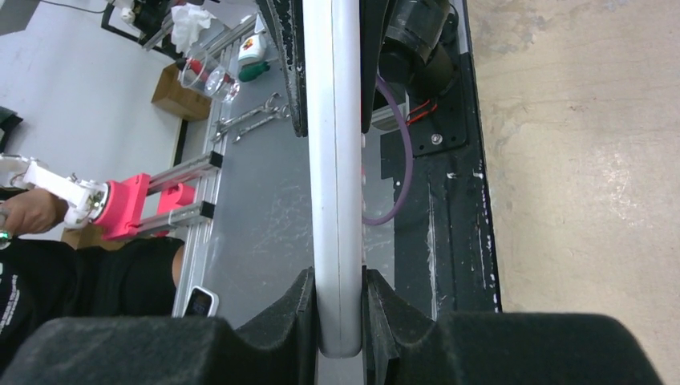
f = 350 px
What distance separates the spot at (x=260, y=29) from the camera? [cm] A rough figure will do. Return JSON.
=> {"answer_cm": 73}
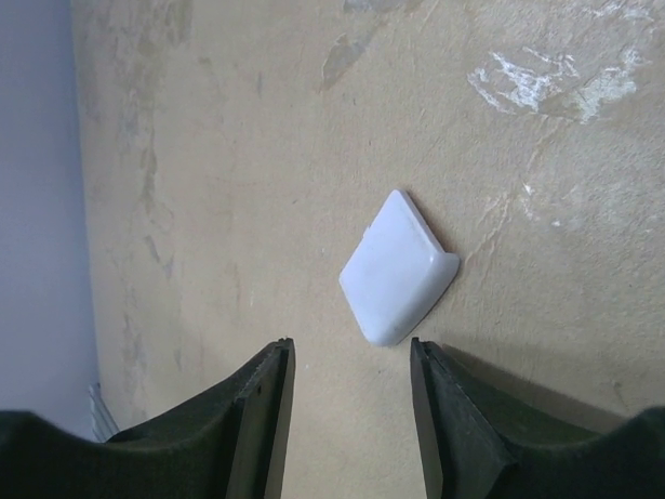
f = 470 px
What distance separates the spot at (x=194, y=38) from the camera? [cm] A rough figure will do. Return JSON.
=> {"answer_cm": 29}
